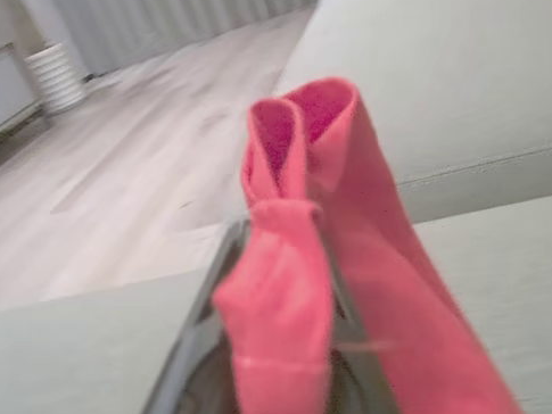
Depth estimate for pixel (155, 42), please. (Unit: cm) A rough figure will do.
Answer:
378
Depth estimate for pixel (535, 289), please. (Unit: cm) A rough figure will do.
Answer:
27
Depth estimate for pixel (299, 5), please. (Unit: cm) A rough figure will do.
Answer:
350
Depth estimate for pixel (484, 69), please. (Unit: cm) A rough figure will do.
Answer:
57
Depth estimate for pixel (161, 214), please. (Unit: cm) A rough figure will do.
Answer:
150
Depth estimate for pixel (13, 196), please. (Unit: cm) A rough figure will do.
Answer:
213
